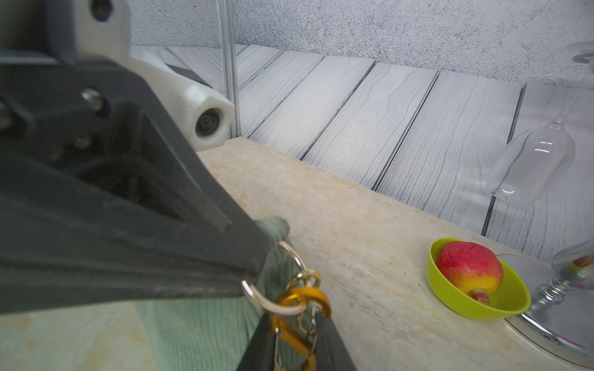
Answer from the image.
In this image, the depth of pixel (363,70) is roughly 18.4 inches.
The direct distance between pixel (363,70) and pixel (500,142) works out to 11.5 inches.
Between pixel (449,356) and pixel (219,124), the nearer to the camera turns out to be pixel (219,124).
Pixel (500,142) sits 14.6 inches from the camera.
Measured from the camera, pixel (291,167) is 21.4 inches away.
